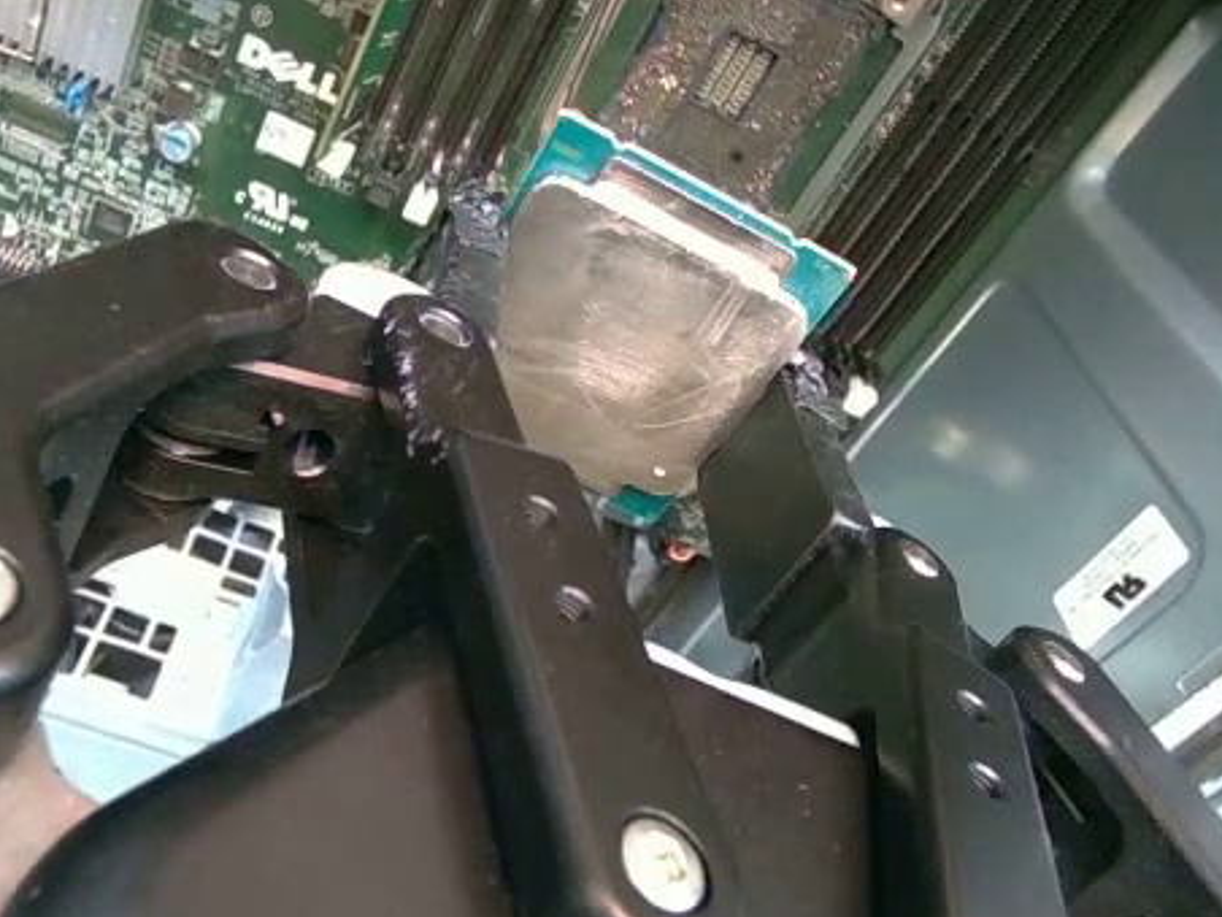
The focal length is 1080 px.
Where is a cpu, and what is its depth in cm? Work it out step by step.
Pixel: (647, 315)
Edge pixels: (504, 251), (758, 396)
Apparent span = √((758 - 504)² + (396 - 251)²) = 292 px
Real span ≈ 4.1 cm
Distance from the camera = focal length · real span / apparent span = 1080 · 4.1 / 292 = 15.2 cm
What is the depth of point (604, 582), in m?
0.082
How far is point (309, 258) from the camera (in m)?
0.300
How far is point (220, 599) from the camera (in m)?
0.334
